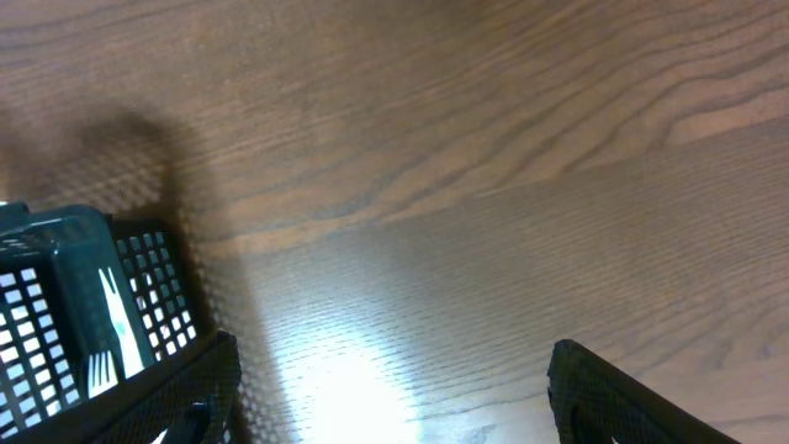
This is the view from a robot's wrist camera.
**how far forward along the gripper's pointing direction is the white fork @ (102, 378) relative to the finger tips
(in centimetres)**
16 centimetres.

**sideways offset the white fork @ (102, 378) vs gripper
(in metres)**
Left by 0.23 metres.

